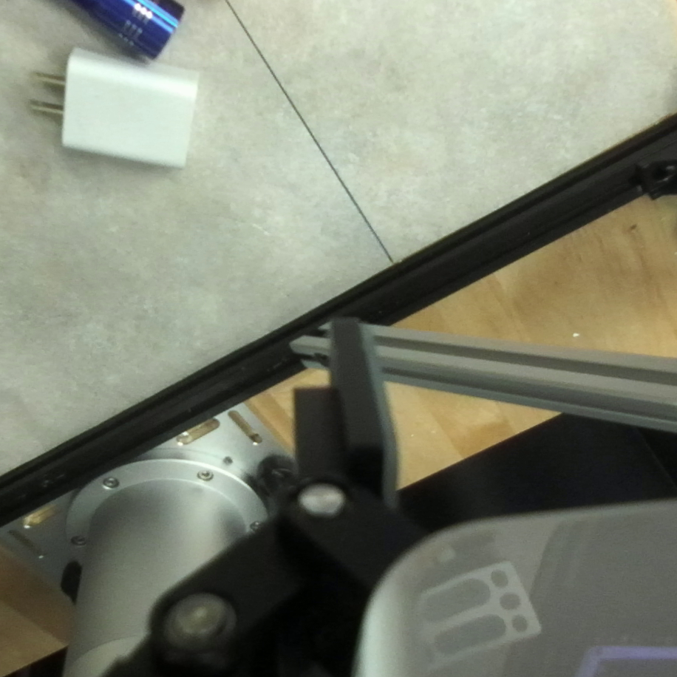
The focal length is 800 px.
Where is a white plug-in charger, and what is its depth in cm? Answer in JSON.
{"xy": [129, 99], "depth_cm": 34.3}
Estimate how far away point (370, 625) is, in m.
0.076
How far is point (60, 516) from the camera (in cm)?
48.3
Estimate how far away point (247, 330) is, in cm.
42.3
